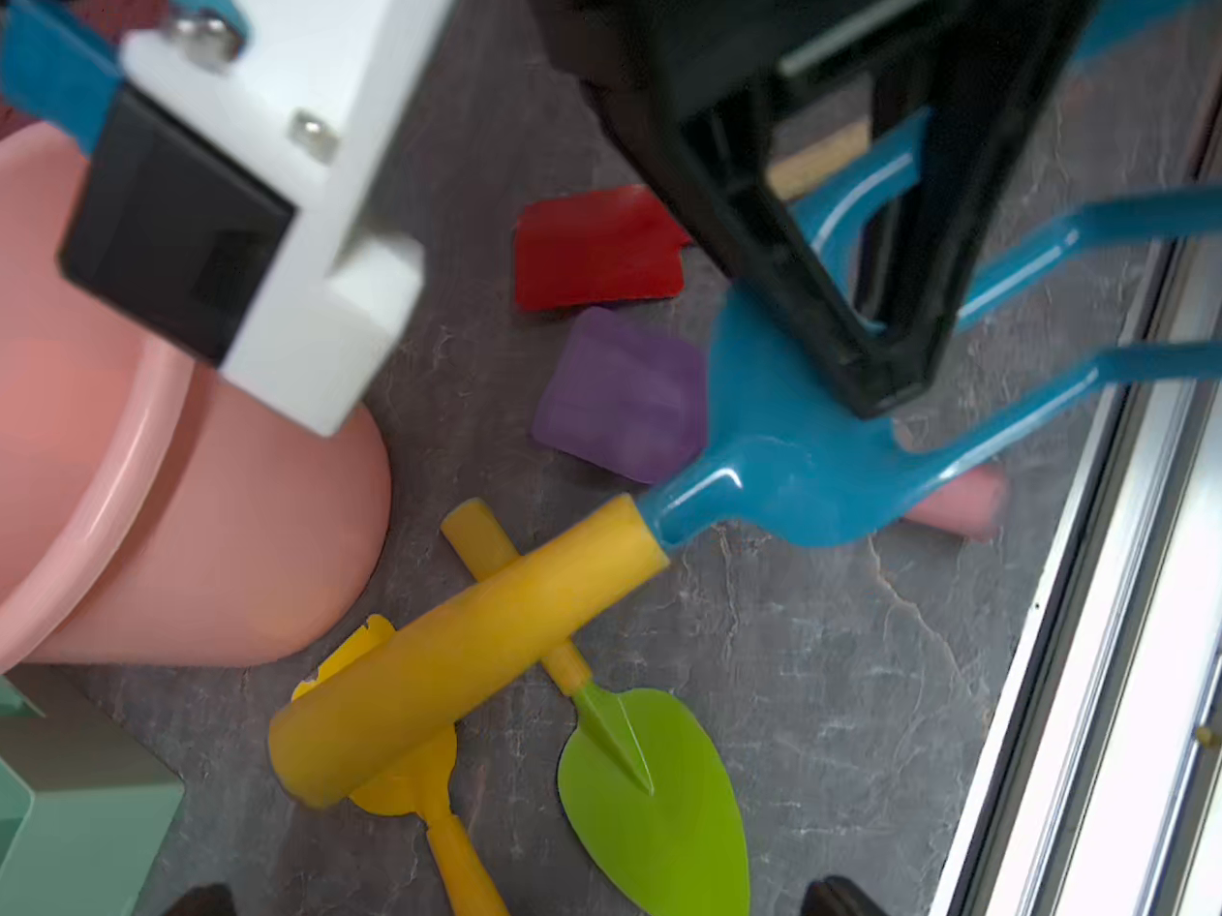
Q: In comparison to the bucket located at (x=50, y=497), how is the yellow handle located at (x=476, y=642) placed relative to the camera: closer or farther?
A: closer
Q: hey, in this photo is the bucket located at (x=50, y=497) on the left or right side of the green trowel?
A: left
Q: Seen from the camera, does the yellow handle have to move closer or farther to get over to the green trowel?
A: farther
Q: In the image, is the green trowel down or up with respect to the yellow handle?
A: down
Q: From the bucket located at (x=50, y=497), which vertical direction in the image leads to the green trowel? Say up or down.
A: down
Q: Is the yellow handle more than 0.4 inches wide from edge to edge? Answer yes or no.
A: yes
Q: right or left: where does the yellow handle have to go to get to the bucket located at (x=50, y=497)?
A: left
